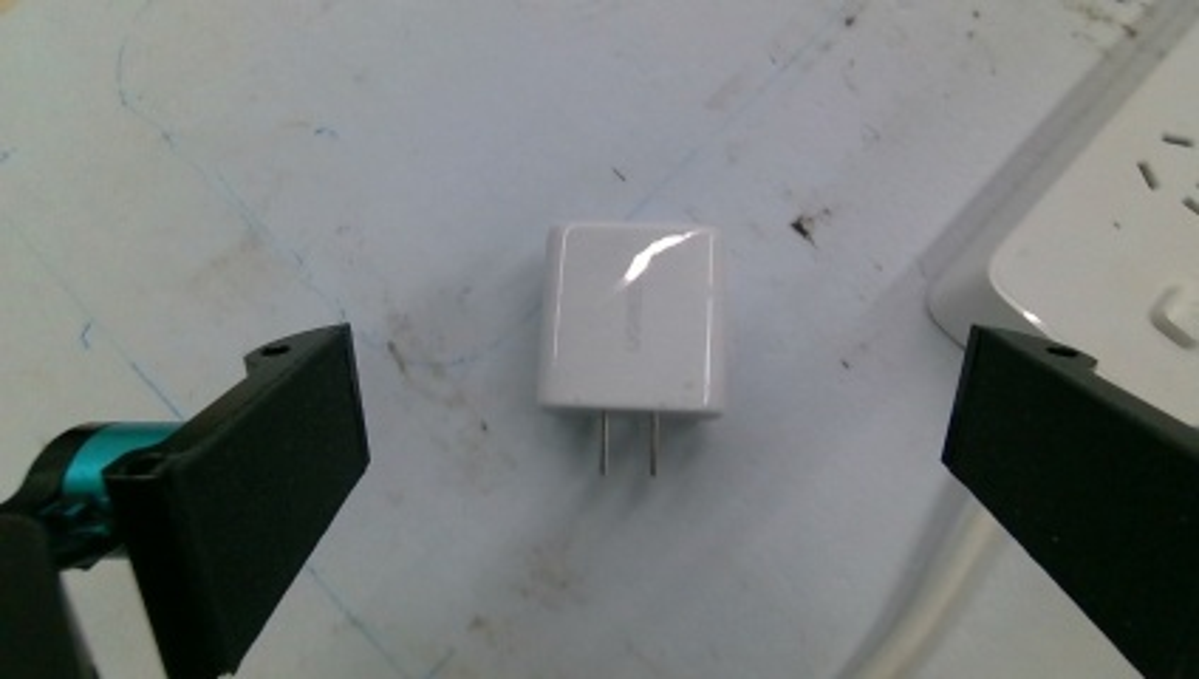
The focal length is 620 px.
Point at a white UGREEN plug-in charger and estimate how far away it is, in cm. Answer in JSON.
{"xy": [634, 287], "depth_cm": 15.3}
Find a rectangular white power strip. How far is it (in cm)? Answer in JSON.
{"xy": [1084, 275], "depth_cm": 15.1}
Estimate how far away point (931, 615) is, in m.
0.16
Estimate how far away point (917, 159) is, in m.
0.19
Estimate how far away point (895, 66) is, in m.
0.20
